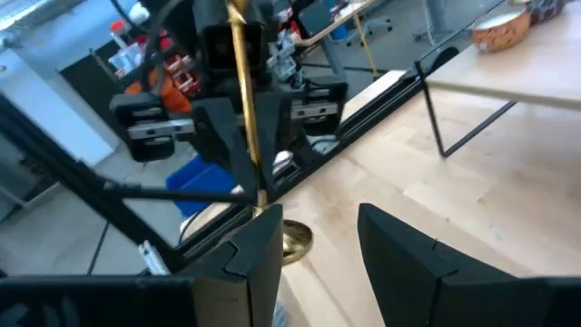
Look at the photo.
Distance of the spot at pixel (378, 67) from the lens?
A: 1738 mm
B: 3114 mm
C: 542 mm
D: 970 mm
=> B
Distance of the spot at pixel (148, 193) from the lens?
A: 540 mm
B: 813 mm
=> A
Distance of the spot at pixel (97, 133) from the lens?
A: 4467 mm
B: 2796 mm
=> A
Distance of the spot at pixel (337, 276) from the lens?
A: 261 mm
B: 424 mm
C: 1115 mm
D: 688 mm
=> B
Distance of the spot at pixel (193, 259) from the lens?
A: 1211 mm
B: 621 mm
=> B
Distance of the spot at pixel (14, 35) from the lens?
A: 6164 mm
B: 10085 mm
C: 3767 mm
=> C
Give me the range from the camera to the spot at pixel (551, 163).
A: 1139 mm
B: 391 mm
C: 559 mm
D: 798 mm
=> B
